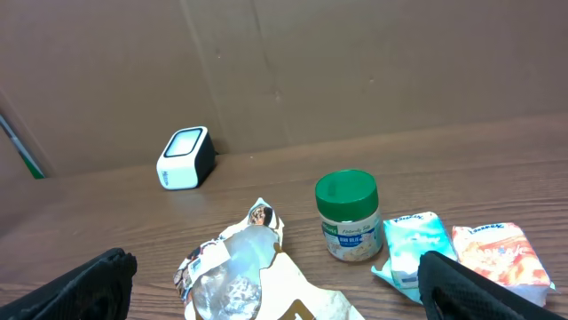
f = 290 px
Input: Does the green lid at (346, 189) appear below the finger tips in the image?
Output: No
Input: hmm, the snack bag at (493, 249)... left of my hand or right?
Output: right
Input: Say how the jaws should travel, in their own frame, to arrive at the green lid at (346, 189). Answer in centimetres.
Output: 7 to the right, 8 down, 19 forward
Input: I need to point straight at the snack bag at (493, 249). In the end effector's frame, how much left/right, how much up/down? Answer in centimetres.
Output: 17 to the right, 9 down
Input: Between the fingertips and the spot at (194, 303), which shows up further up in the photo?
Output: The fingertips
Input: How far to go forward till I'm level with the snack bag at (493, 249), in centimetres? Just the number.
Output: 11
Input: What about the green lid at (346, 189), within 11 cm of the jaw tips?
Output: No
